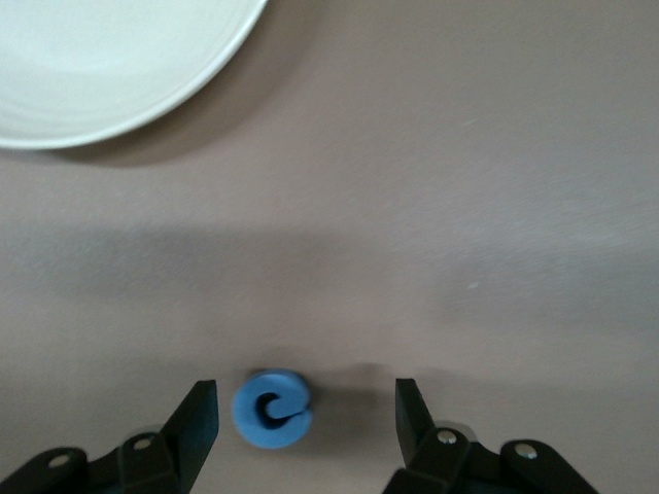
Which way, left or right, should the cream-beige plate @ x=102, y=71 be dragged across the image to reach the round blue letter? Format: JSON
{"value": "right"}
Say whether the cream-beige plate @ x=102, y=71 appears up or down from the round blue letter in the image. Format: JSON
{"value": "up"}
